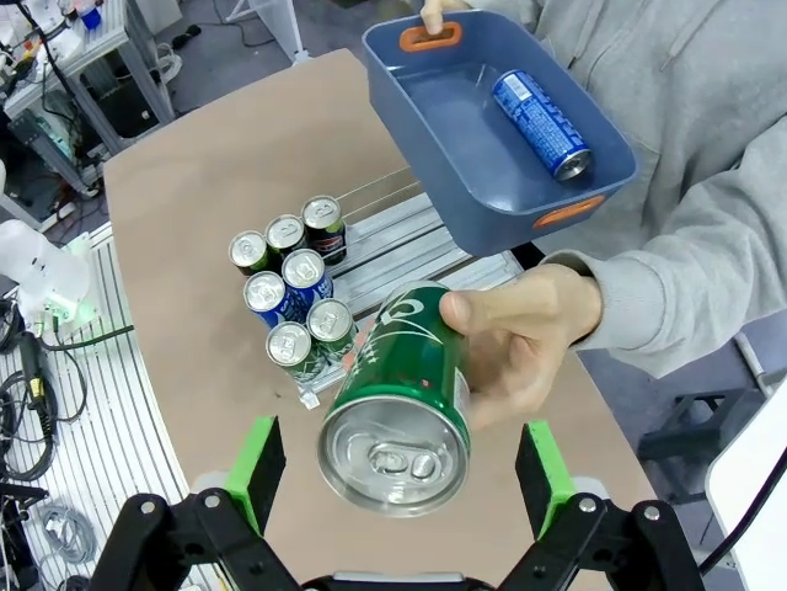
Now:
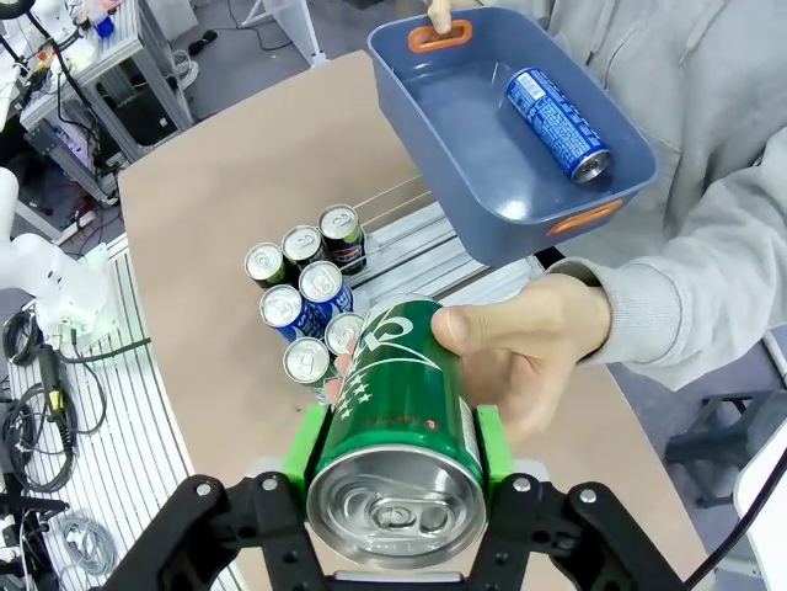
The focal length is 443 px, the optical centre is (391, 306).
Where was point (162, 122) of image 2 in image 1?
[145, 115]
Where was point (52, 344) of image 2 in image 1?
[33, 331]
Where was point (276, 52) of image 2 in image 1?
[258, 48]
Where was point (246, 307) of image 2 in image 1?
[228, 293]
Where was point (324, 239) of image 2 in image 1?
[306, 229]
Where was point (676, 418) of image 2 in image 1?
[650, 416]
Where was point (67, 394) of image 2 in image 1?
[47, 382]
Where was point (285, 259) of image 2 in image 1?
[269, 247]
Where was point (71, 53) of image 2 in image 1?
[58, 43]
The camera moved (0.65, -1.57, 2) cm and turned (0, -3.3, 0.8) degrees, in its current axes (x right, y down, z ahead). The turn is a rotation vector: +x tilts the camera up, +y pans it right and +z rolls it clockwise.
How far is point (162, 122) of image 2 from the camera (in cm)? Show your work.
In image 1: (145, 115)
Lens distortion: too large to triangulate
Depth by eye ≈ 169.7 cm
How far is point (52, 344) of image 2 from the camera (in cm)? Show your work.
In image 1: (33, 331)
Lens distortion: too large to triangulate
Depth by eye ≈ 77.6 cm
